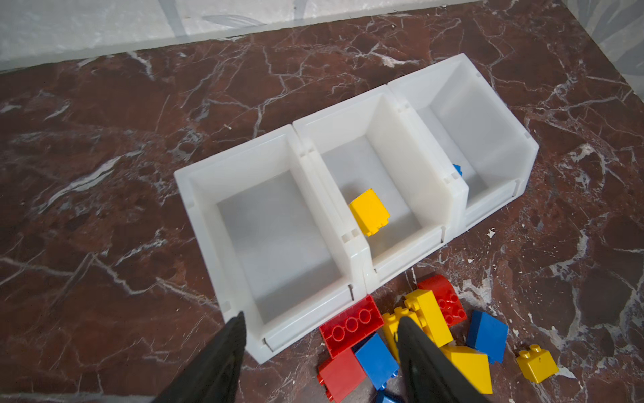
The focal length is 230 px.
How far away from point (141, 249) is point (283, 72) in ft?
0.977

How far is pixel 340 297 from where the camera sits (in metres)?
0.226

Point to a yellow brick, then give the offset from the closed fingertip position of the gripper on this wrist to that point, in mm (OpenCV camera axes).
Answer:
(369, 212), offset (56, -38, 167)

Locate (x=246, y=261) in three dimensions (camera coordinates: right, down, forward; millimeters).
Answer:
(-87, 67, 265)

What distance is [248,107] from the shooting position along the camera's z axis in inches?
13.00

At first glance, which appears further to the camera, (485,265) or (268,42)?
(268,42)

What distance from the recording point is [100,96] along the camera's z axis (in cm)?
31.5

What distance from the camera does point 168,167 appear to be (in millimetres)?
293

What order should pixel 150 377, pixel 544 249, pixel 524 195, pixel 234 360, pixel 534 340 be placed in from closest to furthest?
pixel 234 360
pixel 150 377
pixel 534 340
pixel 544 249
pixel 524 195

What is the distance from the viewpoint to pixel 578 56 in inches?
16.89

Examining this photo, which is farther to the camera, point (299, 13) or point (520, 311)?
point (299, 13)

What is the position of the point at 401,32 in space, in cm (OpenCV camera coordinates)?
(14.3, -28.0, 40.5)

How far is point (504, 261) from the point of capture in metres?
0.295

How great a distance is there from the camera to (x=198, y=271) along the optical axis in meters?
0.259

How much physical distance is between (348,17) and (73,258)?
520 millimetres

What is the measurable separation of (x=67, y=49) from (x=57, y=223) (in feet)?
0.887

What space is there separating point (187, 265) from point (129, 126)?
0.198 meters

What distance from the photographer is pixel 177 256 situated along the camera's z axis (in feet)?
0.861
